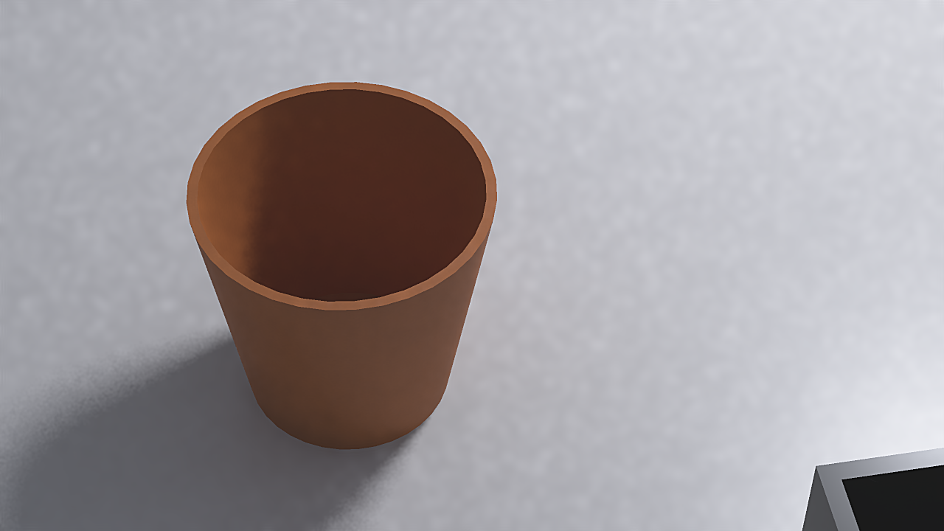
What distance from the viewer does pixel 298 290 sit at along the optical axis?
0.713 metres

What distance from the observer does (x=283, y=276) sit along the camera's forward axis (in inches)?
27.76

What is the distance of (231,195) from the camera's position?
0.670 metres

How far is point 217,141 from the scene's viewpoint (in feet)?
2.154

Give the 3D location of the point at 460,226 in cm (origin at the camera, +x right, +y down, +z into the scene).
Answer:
(-0.3, -1.1, 67.4)

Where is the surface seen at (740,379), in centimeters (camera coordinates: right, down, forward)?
(8.2, 3.5, 70.5)

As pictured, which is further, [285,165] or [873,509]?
[285,165]

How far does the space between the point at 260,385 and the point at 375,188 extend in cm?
6.9

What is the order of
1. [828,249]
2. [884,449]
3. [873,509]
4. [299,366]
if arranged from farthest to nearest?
1. [828,249]
2. [884,449]
3. [299,366]
4. [873,509]

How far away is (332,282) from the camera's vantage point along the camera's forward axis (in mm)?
716

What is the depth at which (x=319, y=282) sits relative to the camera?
0.715 metres

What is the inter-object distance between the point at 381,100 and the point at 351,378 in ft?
0.273

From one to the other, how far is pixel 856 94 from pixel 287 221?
0.693 feet

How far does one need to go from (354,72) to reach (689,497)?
0.203 metres

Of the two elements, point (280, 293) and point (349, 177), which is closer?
point (280, 293)

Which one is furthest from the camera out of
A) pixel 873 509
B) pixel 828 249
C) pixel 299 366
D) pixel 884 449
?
pixel 828 249

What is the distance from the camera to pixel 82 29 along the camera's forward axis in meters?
0.801

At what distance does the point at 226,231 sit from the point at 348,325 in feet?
0.214

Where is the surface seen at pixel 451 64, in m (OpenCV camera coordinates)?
(-0.007, -0.069, 0.792)

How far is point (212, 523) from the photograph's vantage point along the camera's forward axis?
0.667 meters

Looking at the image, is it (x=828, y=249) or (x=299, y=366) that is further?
(x=828, y=249)

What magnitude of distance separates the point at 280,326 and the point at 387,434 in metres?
0.068

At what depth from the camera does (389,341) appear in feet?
2.085
